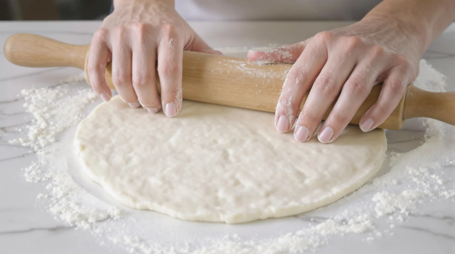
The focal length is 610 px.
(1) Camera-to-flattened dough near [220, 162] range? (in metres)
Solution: In camera coordinates, the flattened dough near [220, 162] has a depth of 0.527 m.
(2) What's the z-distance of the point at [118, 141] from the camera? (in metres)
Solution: The point at [118, 141] is at a depth of 0.555 m.
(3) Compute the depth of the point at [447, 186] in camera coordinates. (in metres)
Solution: The picture puts the point at [447, 186] at a depth of 0.515 m.
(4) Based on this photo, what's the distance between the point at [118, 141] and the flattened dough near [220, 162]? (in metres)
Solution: The actual distance between the point at [118, 141] and the flattened dough near [220, 162] is close to 0.098 m.
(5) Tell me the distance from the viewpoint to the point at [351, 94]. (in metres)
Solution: The point at [351, 94] sits 0.527 m from the camera.
